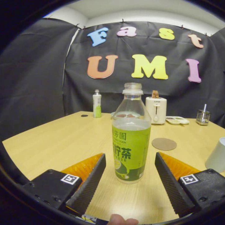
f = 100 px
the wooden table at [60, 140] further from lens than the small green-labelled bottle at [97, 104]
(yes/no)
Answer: no
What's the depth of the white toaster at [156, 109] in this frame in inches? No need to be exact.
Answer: 20 inches
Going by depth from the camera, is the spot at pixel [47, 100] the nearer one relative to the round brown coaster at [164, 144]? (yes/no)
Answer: no
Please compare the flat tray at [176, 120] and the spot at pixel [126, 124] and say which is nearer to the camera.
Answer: the spot at pixel [126, 124]
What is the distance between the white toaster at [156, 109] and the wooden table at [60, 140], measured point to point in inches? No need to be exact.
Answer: 19 inches
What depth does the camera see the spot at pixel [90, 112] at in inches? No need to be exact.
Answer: 34 inches
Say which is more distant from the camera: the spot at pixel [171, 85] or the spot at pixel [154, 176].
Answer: the spot at pixel [171, 85]
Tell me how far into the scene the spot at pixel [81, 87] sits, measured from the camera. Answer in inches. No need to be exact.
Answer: 36 inches
